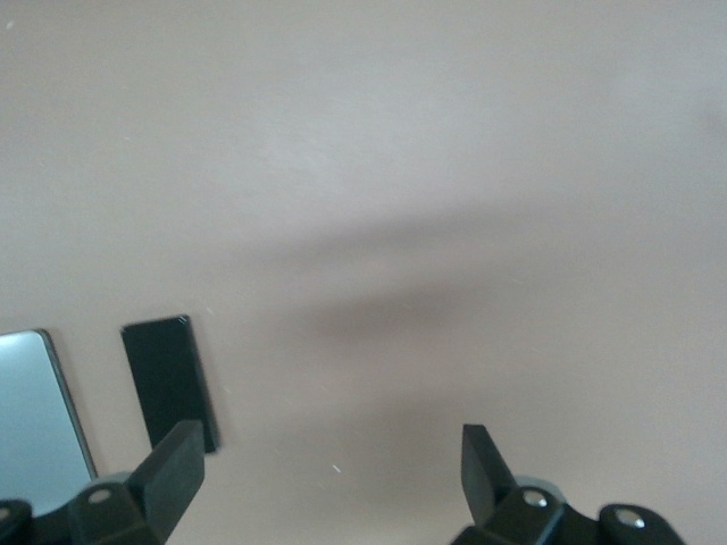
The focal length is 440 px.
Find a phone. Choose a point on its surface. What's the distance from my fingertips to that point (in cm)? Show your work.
Where the fingertips would meet: pixel (337, 434), depth ≈ 16.4 cm
Phone: pixel (163, 354), depth ≈ 46.4 cm
Ahead = object depth − fingertip depth = 46.4 − 16.4 = 30.0 cm
Right of the fingertips ≈ -20.5 cm
Down from the fingertips ≈ 2.6 cm
Distance = √(ahead² + right² + down²) = √(30.0² + (-20.5)² + 2.6²) = 36.4 cm
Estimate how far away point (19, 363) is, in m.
0.46
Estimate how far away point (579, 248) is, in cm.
45.1
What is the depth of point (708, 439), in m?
0.49
